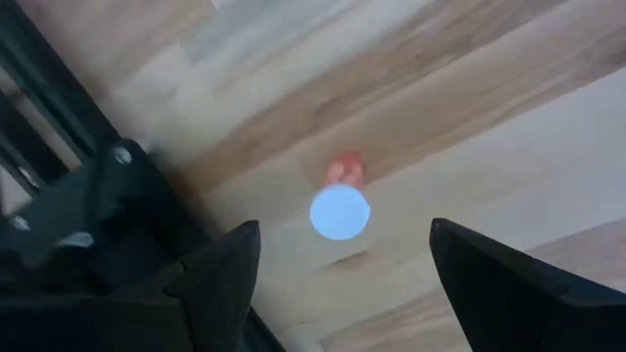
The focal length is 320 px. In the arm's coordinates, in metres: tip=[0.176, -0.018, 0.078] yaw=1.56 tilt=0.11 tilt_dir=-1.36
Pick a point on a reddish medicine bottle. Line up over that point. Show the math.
Reddish medicine bottle: at (340, 207)
Where the gripper would land: (346, 201)
Gap right in the image ≈ -0.003 m
Gap up in the image ≈ -0.003 m
Image right, in the arm's axes = (cos(yaw), sin(yaw)) = (cos(1.56), sin(1.56)) = (0.011, 1.000)
Image up, in the arm's axes = (-sin(yaw), cos(yaw)) = (-1.000, 0.011)
Move = gap right * image right + gap up * image up = -0.003 * (0.011, 1.000) + (-0.003) * (-1.000, 0.011) = (0.003, -0.003) m
Goal = tip + move = (0.176, -0.018) + (0.003, -0.003) = (0.179, -0.021) m
Distance to move = sqrt(0.003^2 + (-0.003)^2) = 0.004 m
Lined up already (within 0.02 m)? 0.004 < 0.02, so yes
